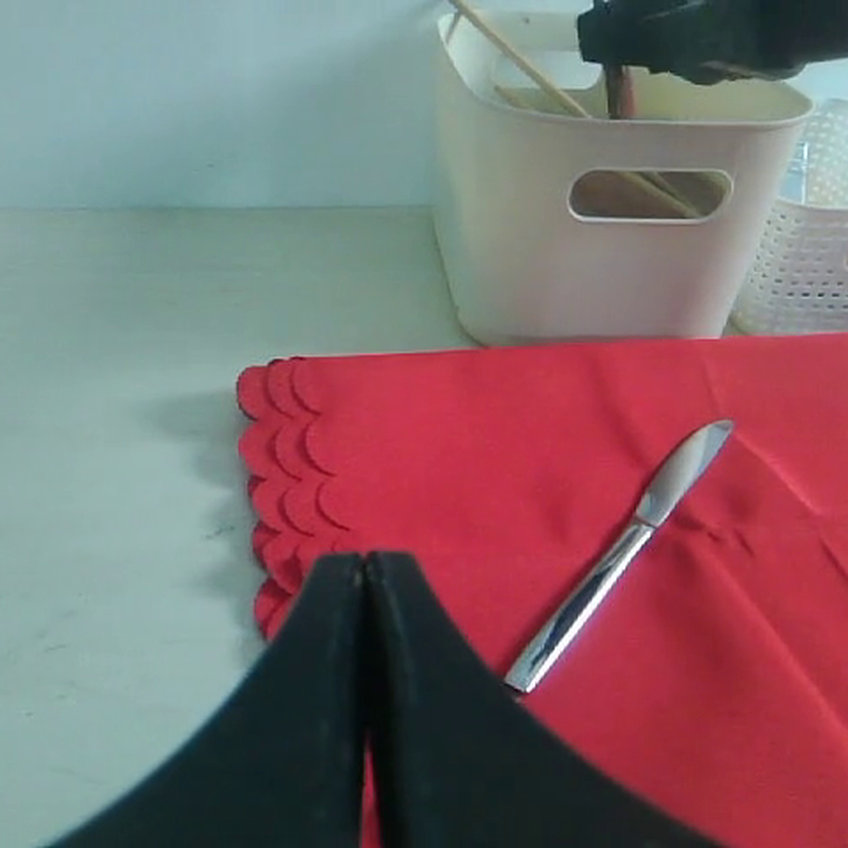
Relative to the end effector, the knife @ (620, 562) falls on the right.
The z-distance from the camera to the knife @ (620, 562) is 0.350 m.
